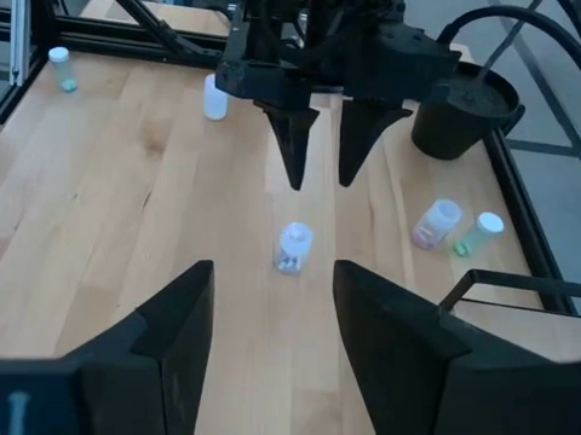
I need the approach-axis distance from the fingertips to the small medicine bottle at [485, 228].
30.8 centimetres.
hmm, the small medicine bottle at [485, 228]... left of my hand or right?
Right.
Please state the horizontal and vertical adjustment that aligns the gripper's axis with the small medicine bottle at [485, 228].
Right by 26.7 centimetres, down by 11.3 centimetres.
